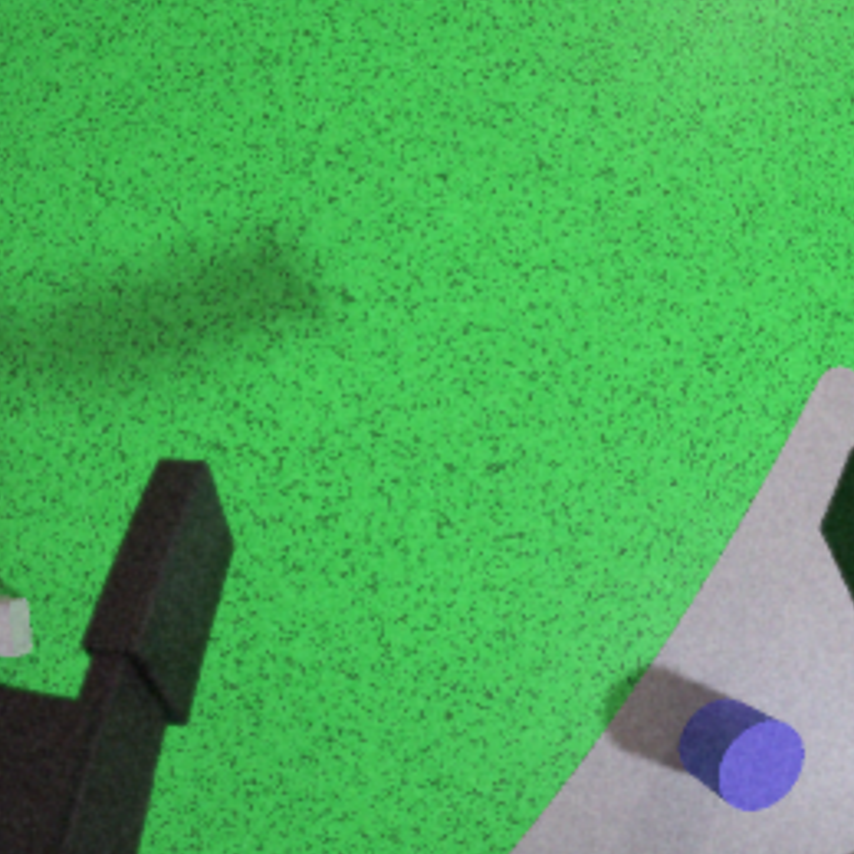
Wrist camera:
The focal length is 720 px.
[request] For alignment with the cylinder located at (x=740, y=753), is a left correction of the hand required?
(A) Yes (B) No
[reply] B
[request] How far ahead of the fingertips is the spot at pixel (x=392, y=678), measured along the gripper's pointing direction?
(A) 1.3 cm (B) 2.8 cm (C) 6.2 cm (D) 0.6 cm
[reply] B
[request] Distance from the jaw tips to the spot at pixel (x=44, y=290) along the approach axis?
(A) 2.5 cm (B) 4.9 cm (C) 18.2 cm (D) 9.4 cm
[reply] D
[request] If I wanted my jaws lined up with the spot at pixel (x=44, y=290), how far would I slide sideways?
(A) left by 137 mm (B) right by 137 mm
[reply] A
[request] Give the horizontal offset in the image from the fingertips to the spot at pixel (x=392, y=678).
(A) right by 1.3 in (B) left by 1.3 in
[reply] B
